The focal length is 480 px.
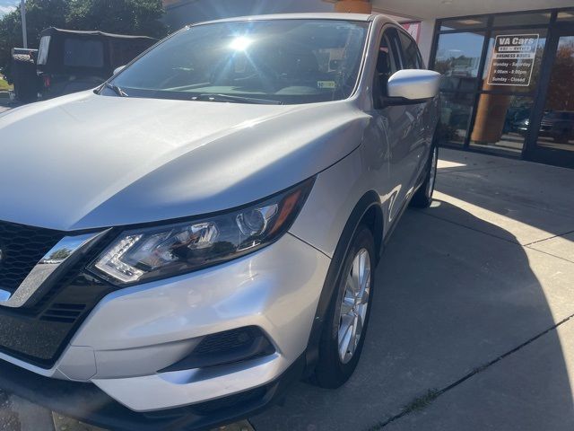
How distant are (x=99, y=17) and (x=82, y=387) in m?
29.7

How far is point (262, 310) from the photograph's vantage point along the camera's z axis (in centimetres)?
156

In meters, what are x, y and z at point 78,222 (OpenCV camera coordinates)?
(-0.64, 0.02, 1.48)

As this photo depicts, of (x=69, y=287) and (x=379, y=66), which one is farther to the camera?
(x=379, y=66)

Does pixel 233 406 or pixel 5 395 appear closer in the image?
pixel 233 406

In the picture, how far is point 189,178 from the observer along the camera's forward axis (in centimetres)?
164

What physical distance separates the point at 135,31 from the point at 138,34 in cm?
54

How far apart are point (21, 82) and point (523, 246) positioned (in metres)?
10.8

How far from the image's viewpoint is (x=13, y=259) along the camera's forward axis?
157 centimetres

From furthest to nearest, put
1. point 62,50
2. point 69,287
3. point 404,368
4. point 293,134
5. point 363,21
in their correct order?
point 62,50 > point 363,21 > point 404,368 > point 293,134 > point 69,287

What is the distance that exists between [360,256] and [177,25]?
29.5 metres

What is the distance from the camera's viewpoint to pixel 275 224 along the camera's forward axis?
1.64m

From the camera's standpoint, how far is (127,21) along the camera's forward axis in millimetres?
26750

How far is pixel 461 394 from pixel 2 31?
1318 inches

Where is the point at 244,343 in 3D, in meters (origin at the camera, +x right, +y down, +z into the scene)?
(-0.14, 0.43, 1.61)

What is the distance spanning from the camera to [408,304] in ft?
10.5

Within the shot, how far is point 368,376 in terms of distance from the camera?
2445 millimetres

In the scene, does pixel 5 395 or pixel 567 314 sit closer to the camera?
pixel 5 395

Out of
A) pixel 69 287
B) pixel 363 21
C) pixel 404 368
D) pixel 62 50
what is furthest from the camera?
pixel 62 50

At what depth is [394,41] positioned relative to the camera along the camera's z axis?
11.6 feet

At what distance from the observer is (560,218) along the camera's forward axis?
550 centimetres

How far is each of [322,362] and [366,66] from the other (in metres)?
1.59

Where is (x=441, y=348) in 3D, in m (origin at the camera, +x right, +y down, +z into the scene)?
(0.87, 0.75, 2.72)
